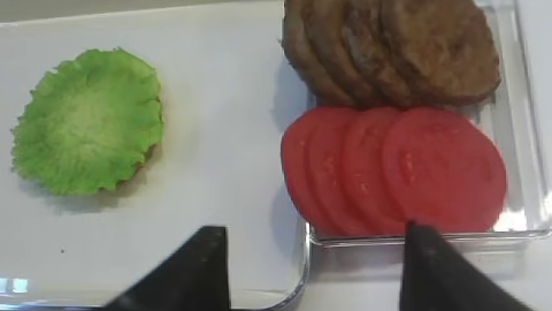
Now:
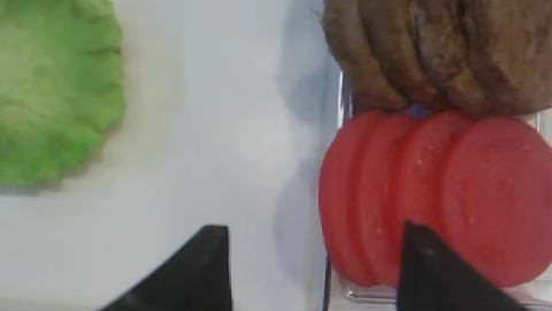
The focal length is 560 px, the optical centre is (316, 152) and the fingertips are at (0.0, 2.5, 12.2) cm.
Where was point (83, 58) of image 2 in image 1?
[134, 107]
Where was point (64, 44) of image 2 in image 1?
[123, 99]
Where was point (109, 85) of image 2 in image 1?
[151, 122]
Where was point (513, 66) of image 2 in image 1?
[423, 62]
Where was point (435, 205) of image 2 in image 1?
[378, 169]
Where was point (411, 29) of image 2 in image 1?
[344, 42]
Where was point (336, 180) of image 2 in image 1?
[294, 153]
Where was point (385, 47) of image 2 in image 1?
[326, 54]
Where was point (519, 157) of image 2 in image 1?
[452, 138]
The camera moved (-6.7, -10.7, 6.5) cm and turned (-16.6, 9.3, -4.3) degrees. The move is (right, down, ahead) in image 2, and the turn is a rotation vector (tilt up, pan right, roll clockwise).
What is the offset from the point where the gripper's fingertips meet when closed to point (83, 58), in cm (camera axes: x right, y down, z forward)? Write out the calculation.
Same point in image 1: (134, 107)
Lens distortion: small
With the camera's turn undone = (134, 107) rotated by (16.6, -9.3, 4.3) degrees = (19, -95)
Disparity in y = -95 - 58 = -153 px
Pixels from centre = -95 - 152 = -247 px
Depth = (focal length * move down - pixels from centre * move ahead) / disparity = (560 * (-10.7) - (-247) * 6.5) / (-153) = (-5992 - (-1605.5)) / (-153) = -4386.5 / (-153) = 28.7 cm
Right of the camera = (x - centre x) * depth / focal length = (83 - 316) * 28.7 / 560 = -11.9 cm
Down from the camera = (y - centre y) * depth / focal length = (58 - 152) * 28.7 / 560 = -4.8 cm
Offset = (right, down, depth) - fingertips = (-11.9, -4.8, 28.7) - (0.0, 2.5, 12.2) = (-11.9, -7.3, 16.5) cm
Would closing now pinch that exact spot? no
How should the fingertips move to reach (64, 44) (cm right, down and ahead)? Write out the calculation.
Same point in image 1: (123, 99)
Lens distortion: small
With the camera's turn undone = (123, 99) rotated by (16.6, -9.3, 4.3) degrees = (5, -107)
Disparity in y = -107 - 44 = -151 px
Pixels from centre = -107 - 152 = -259 px
Depth = (focal length * move down - pixels from centre * move ahead) / disparity = (560 * (-10.7) - (-259) * 6.5) / (-151) = (-5992 - (-1683.5)) / (-151) = -4308.5 / (-151) = 28.5 cm
Right of the camera ~ -12.7 cm
Down from the camera ~ -5.4 cm
Offset = (right, down, depth) - fingertips = (-12.7, -5.4, 28.5) - (0.0, 2.5, 12.2) = (-12.7, -7.9, 16.3) cm
Would closing now pinch that exact spot? no
